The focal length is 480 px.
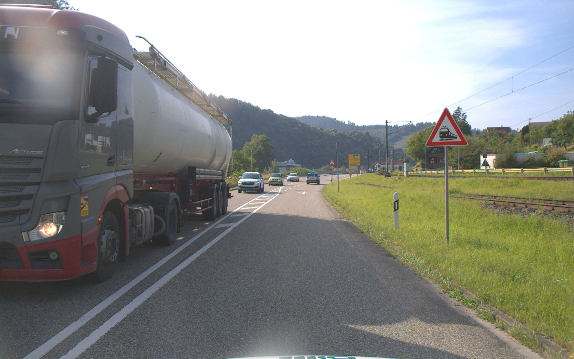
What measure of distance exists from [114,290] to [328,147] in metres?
53.1

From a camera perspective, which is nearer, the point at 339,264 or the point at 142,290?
the point at 142,290

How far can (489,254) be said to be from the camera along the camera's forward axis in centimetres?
797

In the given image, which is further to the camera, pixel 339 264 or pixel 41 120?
pixel 339 264

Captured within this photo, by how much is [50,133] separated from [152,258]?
2973 millimetres

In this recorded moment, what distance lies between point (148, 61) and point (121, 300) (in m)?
5.71

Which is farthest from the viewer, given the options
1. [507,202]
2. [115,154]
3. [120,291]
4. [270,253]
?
[507,202]

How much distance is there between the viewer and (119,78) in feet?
22.6

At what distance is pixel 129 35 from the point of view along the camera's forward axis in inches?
314

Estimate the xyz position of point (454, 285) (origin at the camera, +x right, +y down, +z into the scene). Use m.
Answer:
(2.20, 1.41, 6.53)

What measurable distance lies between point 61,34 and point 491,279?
6.66m

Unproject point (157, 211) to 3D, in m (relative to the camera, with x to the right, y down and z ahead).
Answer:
(-2.64, 0.66, 9.50)

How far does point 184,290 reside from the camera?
250 inches

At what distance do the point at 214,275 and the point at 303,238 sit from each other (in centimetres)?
457

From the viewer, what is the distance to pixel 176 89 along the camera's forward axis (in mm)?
12258

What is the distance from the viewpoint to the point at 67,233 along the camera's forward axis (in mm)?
6391

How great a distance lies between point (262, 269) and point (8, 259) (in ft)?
11.8

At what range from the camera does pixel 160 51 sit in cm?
966

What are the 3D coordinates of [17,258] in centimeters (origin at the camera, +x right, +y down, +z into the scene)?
(-363, 104, 640)

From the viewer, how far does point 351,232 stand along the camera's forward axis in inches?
505

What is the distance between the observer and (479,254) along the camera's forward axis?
7816mm

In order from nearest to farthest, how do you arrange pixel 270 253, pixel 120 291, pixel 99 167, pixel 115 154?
pixel 120 291, pixel 99 167, pixel 115 154, pixel 270 253

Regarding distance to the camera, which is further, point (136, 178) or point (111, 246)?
point (136, 178)
